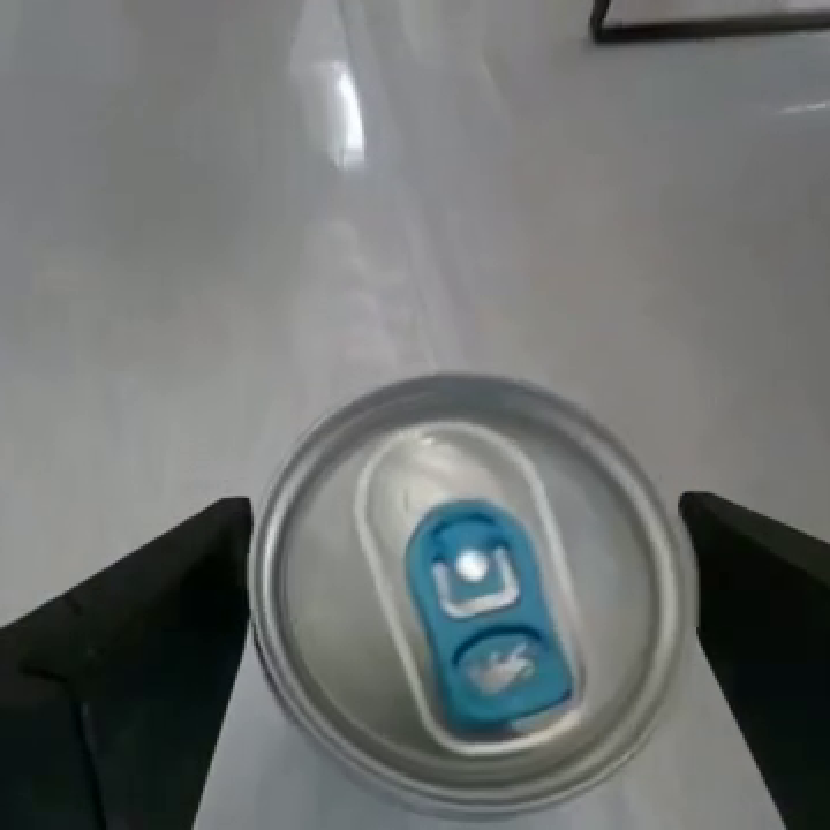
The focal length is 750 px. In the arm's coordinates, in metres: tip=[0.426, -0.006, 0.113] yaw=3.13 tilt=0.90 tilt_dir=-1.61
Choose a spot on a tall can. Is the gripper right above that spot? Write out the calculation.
Tall can: at (476, 577)
Spot straight below the gripper: (471, 541)
Gap right in the image ≈ -0.002 m
Gap up in the image ≈ -0.009 m
Image right, in the arm's axes = (cos(yaw), sin(yaw)) = (cos(3.13), sin(3.13)) = (-1.000, 0.012)
Image up, in the arm's axes = (-sin(yaw), cos(yaw)) = (-0.012, -1.000)
Move = gap right · image right + gap up · image up = -0.002 · (-1.000, 0.012) + (-0.009) · (-0.012, -1.000) = (0.002, 0.009) m
Target = tip + move = (0.426, -0.006) + (0.002, 0.009) = (0.428, 0.003) m
Distance to move = √(0.002² + 0.009²) = 0.009 m
Lined up (within 0.02 m)? 0.009 < 0.02, so yes
